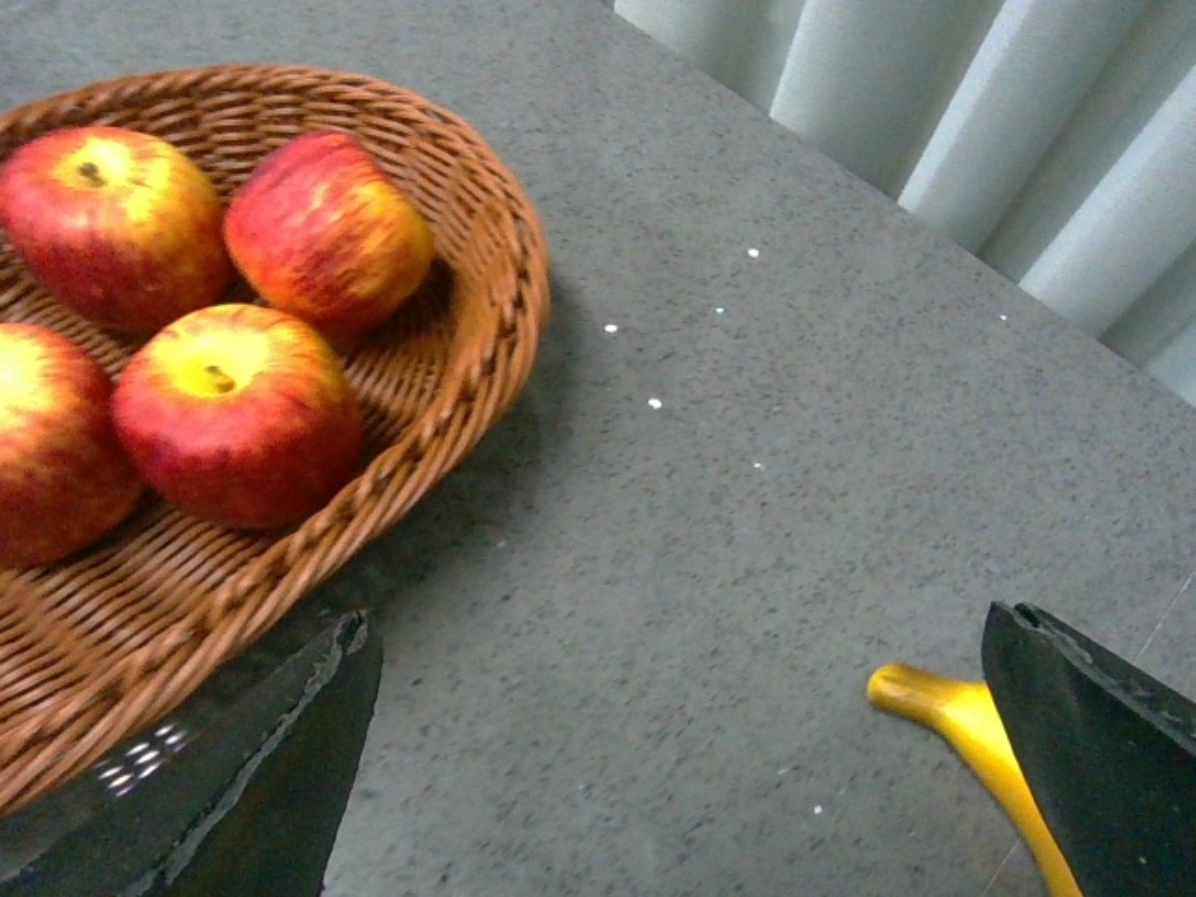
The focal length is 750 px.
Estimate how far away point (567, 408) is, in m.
0.319
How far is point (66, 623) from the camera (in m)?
0.237
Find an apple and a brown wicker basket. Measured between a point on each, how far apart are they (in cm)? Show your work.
Apple: pixel (109, 215), depth ≈ 25.5 cm
Brown wicker basket: pixel (114, 630), depth ≈ 23.9 cm
Gap in the image plane ≈ 14.0 cm
Depth gap = 25.5 - 23.9 = 1.6 cm
Distance = √(gap in the image plane² + depth gap²) = √(14.0² + 1.6²) = 14.1 cm
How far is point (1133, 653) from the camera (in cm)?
28.7
